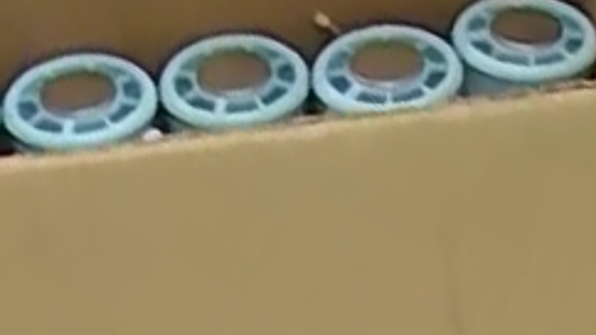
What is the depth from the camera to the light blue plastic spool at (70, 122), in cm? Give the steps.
Edges: (1, 109), (157, 91)
Physical size across the line of sight ~ 5.9 cm
Size in the image = sqrt((157 - 1)**2 + (109 - 91)**2) = 157 px
Focal length ~ 1470 px
Distance = focal length * physical size / size in the image = 1470 * 5.9 / 157 = 55.2 cm
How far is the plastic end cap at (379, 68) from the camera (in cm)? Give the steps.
Edges: (311, 74), (463, 66)
Physical size across the line of sight ~ 5.8 cm
Size in the image = sqrt((463 - 311)**2 + (74 - 66)**2) = 152 px
Distance = focal length * physical size / size in the image = 1470 * 5.8 / 152 = 56.1 cm
